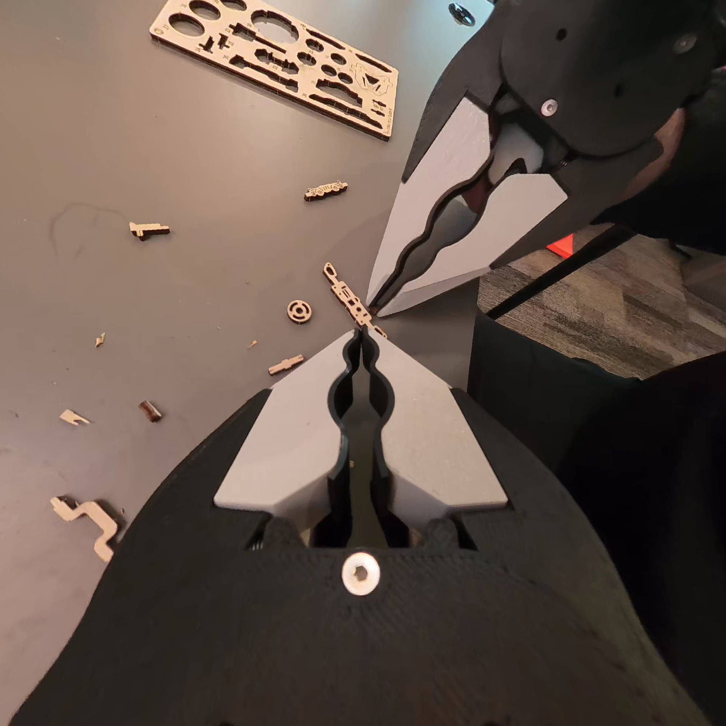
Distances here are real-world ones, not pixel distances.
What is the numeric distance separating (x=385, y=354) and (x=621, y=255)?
2.118 metres

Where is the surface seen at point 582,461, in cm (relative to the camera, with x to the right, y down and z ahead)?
(14.8, 6.6, 20.5)

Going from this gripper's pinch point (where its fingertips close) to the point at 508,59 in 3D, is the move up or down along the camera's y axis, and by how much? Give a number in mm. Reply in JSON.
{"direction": "up", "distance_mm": 106}

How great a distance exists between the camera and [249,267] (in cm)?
16.7

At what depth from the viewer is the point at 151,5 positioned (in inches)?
8.01

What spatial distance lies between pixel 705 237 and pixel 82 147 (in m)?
0.387

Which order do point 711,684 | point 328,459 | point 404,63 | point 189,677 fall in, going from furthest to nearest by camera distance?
point 404,63 > point 711,684 > point 328,459 > point 189,677

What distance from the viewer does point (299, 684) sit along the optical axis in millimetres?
39

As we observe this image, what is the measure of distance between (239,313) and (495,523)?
144mm

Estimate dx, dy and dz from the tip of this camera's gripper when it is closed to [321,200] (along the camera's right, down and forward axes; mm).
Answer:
(-27, -91, 47)

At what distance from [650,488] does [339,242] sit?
0.746 feet

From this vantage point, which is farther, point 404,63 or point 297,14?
point 404,63

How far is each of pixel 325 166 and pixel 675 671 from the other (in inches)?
12.48

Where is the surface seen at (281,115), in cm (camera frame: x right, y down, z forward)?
(-5.6, -17.1, 21.1)

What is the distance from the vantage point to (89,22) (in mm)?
183

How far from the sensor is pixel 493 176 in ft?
0.523

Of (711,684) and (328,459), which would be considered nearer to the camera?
(328,459)

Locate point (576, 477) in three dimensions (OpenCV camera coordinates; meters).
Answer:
(0.140, 0.075, 0.200)

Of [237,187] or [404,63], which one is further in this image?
[404,63]

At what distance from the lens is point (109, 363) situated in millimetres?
132

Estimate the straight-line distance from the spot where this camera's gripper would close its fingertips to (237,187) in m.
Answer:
0.120

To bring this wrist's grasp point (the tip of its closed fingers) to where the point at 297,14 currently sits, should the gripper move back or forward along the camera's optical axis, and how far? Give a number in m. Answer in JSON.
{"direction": "forward", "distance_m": 0.100}

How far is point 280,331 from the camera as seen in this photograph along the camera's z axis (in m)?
0.161

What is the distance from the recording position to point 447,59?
1.006 feet

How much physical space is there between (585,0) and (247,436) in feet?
0.624

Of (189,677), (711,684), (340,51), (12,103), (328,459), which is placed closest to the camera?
(189,677)

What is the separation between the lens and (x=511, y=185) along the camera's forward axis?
135 millimetres
